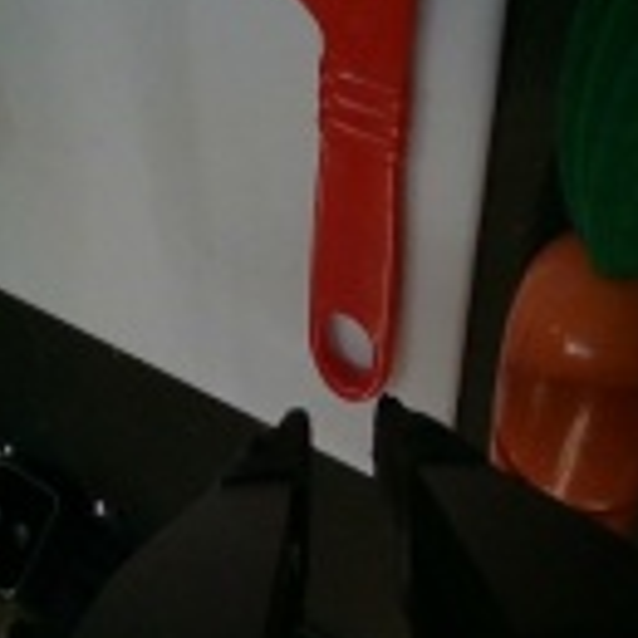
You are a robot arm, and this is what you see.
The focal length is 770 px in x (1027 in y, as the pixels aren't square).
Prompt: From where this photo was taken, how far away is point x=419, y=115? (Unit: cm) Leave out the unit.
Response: 19.0

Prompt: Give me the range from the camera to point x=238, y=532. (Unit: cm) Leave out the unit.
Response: 9.7

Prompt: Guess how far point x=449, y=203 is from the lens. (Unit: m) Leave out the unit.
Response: 0.199

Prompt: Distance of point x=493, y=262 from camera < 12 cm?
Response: No

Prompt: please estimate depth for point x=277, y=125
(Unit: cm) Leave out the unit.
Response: 21.6

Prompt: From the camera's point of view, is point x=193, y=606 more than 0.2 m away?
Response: No

